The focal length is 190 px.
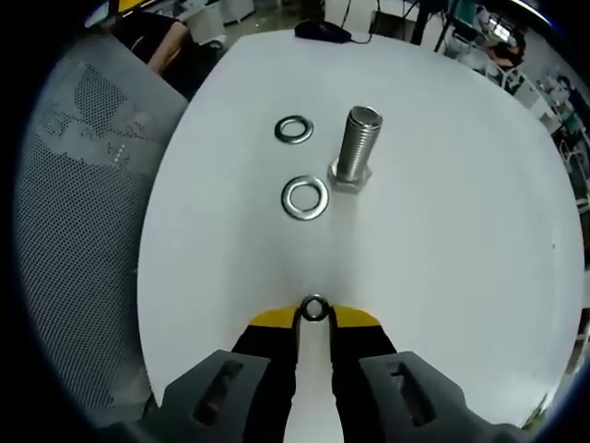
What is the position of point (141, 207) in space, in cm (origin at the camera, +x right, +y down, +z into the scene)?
(-20.1, -1.7, 17.3)

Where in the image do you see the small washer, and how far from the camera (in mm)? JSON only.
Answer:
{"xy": [314, 307], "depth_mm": 125}

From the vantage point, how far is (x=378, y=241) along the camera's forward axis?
0.451 feet

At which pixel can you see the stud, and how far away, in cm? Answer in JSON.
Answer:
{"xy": [355, 143], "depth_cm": 10.3}

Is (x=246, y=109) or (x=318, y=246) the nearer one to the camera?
(x=318, y=246)

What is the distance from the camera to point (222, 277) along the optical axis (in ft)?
0.436

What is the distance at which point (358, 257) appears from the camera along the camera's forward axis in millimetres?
135

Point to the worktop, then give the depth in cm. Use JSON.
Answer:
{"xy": [442, 231], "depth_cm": 13.8}

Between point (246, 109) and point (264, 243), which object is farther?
point (246, 109)

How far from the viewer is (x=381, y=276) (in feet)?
0.427

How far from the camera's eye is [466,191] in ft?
0.486

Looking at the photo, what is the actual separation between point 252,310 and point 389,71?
339mm

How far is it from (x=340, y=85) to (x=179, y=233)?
0.777 feet

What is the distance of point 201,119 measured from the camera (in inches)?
7.25

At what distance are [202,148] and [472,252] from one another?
0.927ft

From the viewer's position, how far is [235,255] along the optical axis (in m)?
0.138

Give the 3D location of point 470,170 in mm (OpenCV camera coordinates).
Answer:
(182, -57, 156)

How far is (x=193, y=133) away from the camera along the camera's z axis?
178mm
